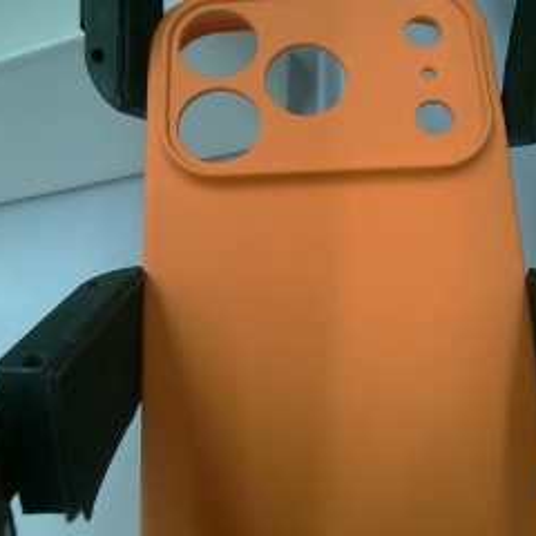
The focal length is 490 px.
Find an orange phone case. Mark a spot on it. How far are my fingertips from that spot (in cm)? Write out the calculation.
Where the fingertips would meet: at (325, 295), depth ≈ 11.2 cm
Orange phone case: at (345, 418), depth ≈ 7.8 cm
Ahead = object depth - fingertip depth = 7.8 - 11.2 = -3.4 cm
Right of the fingertips ≈ 0.0 cm
Down from the fingertips ≈ 1.8 cm
Total distance = √(ahead² + right² + down²) = √((-3.4)² + 0.0² + 1.8²) = 3.8 cm
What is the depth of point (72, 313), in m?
0.072
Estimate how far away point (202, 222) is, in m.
0.085
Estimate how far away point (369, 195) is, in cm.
8.5
